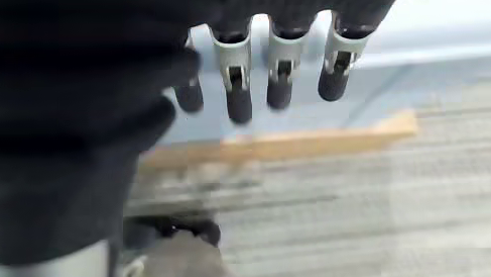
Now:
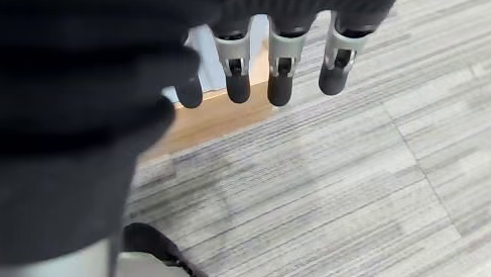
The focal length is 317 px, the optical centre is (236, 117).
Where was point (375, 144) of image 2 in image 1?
[470, 212]
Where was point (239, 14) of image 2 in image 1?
on the gripper
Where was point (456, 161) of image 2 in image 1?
out of view
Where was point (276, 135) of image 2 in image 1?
[367, 173]
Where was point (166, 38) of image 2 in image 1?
on the gripper
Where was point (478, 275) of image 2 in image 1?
out of view
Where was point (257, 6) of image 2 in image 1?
on the gripper
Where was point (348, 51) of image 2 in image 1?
on the gripper
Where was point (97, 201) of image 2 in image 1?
on the gripper
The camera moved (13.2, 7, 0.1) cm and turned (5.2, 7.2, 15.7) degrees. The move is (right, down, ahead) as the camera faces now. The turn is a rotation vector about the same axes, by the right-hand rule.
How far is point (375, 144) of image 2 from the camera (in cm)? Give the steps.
In image 1: (470, 212)
Lens distortion: small
With the camera's turn undone = (470, 212) rotated by (-5.2, -7.2, -15.7) degrees = (437, 176)
Shift in x = 437 − 375 = 62 px
Pixels from centre = 437 − 236 = 201 px
Depth = (focal length × move right − pixels from centre × move ahead) ÷ shift = (317 × 13.2 − 201 × 0.1) ÷ 62 = (4184.4 − 20.1) ÷ 62 = 4164.3 ÷ 62 = 67.2 cm
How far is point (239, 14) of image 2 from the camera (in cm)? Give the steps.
In image 1: it moves with the camera, so can't triangulate
Estimated depth ≈ 9.6 cm
